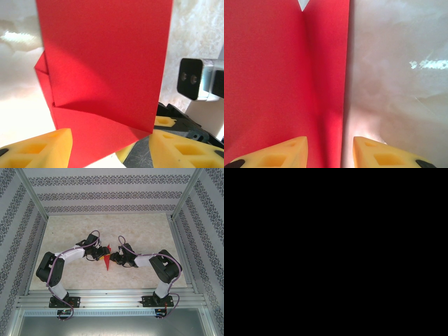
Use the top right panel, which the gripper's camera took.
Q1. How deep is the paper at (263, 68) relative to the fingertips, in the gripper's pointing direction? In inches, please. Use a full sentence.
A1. Depth-wise, along the approach, the paper at (263, 68) lies in front of the fingers by 0.7 inches.

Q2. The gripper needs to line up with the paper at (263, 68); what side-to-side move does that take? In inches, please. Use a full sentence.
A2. For the fingers to line up with the paper at (263, 68), the hand should shift 1.6 inches left.

